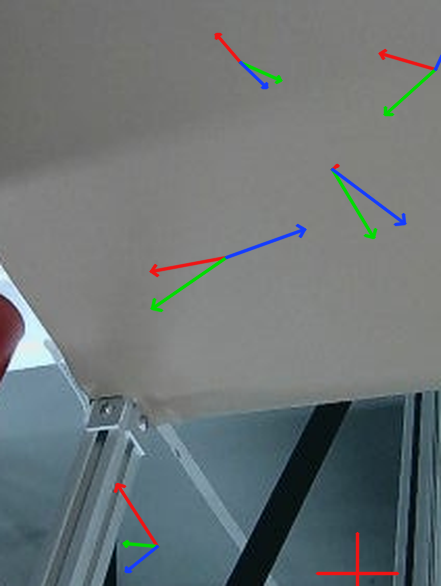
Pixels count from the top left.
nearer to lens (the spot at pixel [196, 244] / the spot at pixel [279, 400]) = spot at pixel [196, 244]
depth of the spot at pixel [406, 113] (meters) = 0.48
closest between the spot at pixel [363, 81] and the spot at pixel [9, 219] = spot at pixel [363, 81]
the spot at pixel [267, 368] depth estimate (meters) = 0.65
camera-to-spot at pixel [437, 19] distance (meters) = 0.44
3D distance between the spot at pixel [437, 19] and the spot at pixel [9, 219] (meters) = 0.28
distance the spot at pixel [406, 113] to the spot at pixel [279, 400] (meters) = 0.25
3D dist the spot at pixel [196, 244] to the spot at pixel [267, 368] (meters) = 0.12
